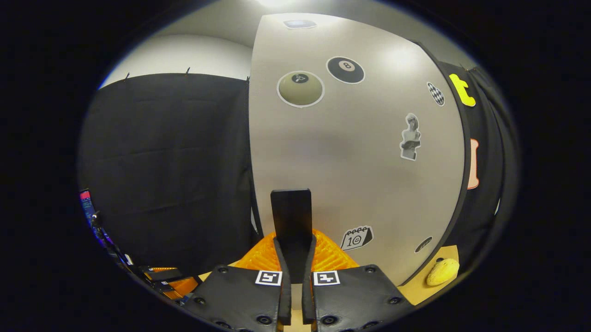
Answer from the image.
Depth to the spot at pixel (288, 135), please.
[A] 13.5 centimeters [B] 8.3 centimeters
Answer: A
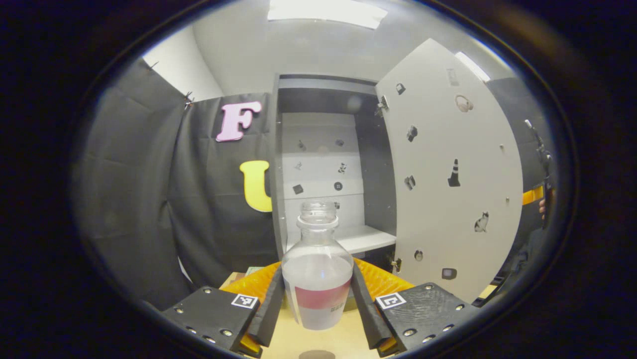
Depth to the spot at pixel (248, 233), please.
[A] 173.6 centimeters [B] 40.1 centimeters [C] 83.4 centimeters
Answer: C
